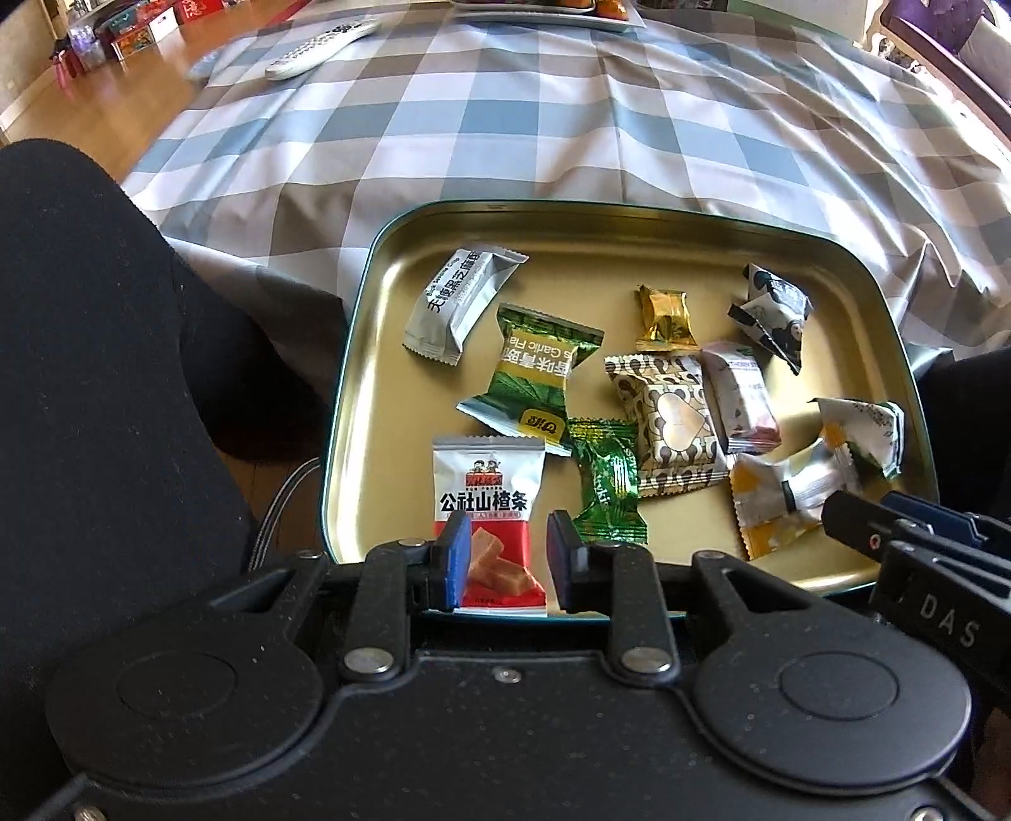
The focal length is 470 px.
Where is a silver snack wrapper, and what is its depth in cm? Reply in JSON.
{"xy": [454, 300], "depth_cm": 21.7}
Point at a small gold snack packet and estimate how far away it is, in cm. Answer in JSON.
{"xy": [679, 451], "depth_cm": 19.4}
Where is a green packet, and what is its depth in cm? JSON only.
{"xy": [542, 348], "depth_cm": 20.7}
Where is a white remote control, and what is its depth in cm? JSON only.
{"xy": [314, 52], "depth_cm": 38.0}
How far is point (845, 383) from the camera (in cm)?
23.0
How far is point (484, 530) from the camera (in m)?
0.183
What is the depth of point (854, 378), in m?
0.231
